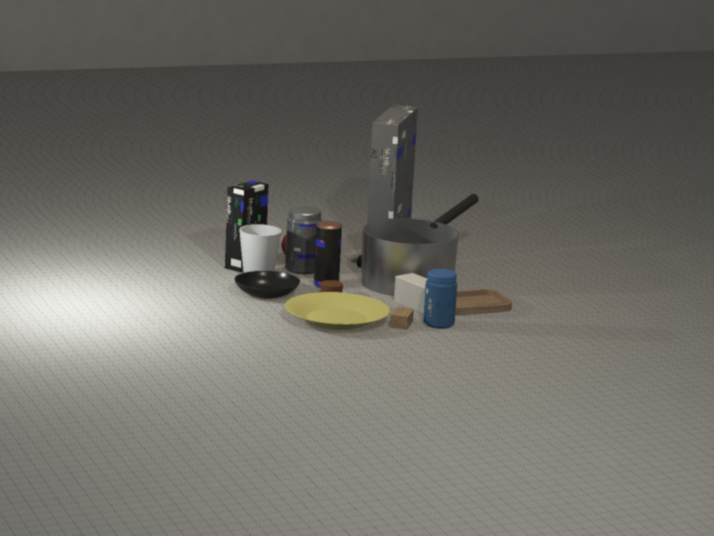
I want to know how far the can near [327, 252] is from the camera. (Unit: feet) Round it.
14
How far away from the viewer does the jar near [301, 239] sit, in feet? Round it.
15
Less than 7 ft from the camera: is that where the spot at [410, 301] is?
no
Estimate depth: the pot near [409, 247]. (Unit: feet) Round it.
14
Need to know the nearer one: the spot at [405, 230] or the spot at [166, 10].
spot at [405, 230]
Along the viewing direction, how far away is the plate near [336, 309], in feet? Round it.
14
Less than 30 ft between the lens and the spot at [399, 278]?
yes
